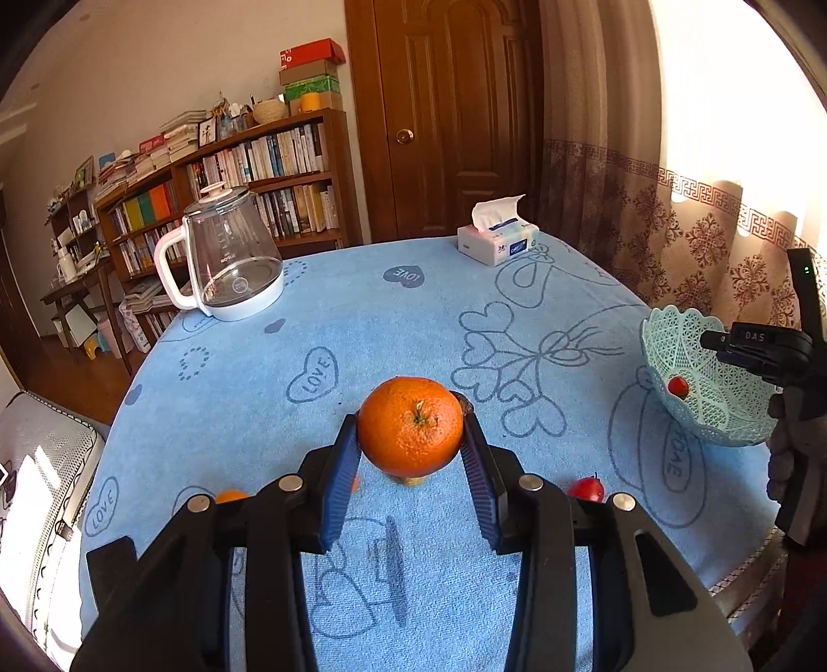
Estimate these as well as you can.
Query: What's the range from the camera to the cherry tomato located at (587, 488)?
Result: Depth: 19.0 centimetres.
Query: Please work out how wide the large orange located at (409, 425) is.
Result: Looks like 3.6 centimetres.
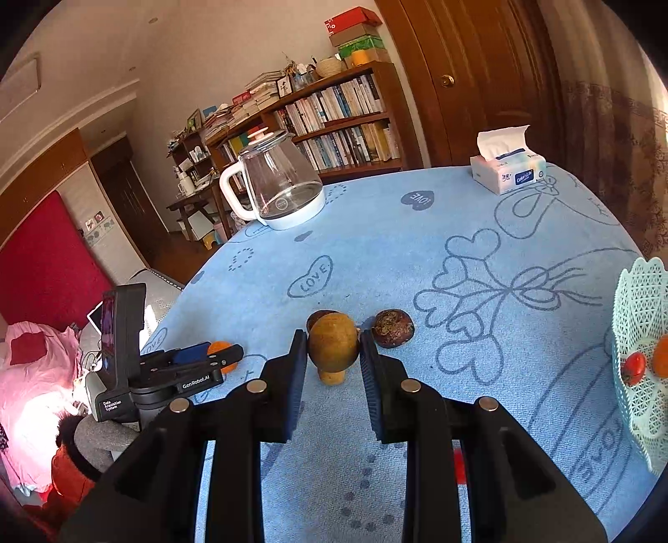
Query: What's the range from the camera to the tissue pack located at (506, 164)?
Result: Depth: 32.0 centimetres.
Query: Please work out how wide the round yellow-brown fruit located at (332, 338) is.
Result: Looks like 2.2 centimetres.
